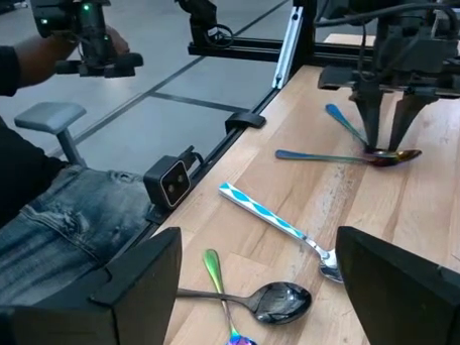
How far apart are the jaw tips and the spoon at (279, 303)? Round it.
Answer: 18 centimetres
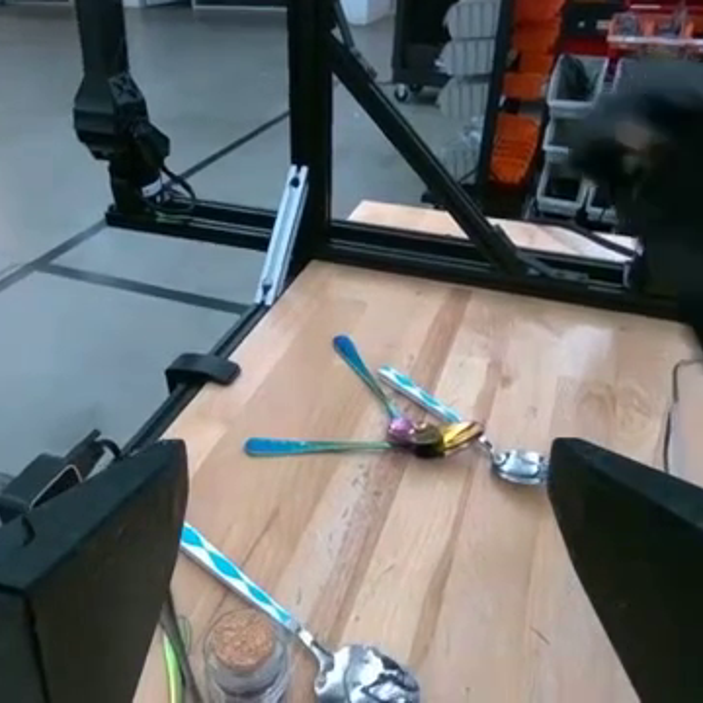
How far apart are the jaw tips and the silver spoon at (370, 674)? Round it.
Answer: 25 centimetres
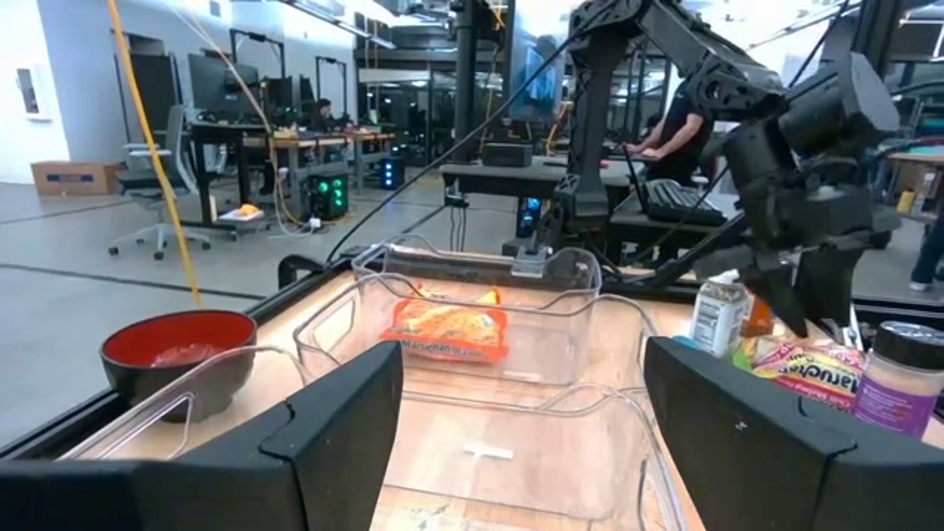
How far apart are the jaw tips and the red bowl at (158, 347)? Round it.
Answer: 43 centimetres
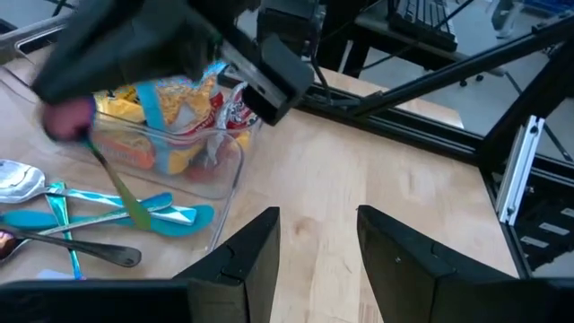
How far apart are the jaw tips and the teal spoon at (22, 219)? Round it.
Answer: 29 centimetres
